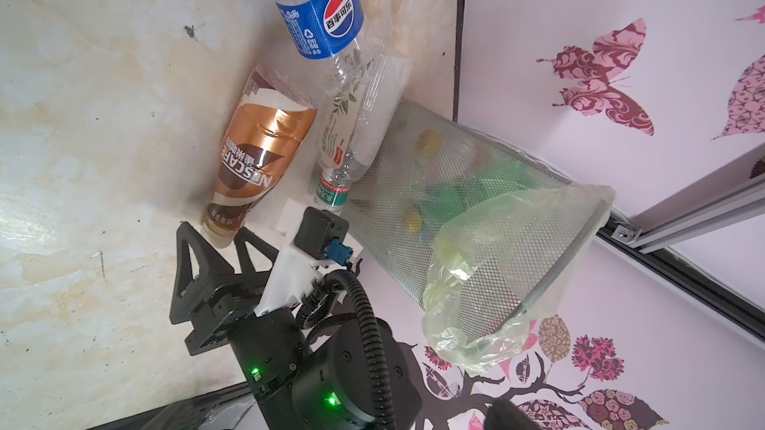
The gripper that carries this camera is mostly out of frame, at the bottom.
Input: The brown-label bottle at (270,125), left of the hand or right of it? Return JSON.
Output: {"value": "left"}
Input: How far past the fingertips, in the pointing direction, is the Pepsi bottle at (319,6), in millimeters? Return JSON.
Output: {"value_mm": 192}
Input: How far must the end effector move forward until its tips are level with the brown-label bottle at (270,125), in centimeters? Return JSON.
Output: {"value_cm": 19}
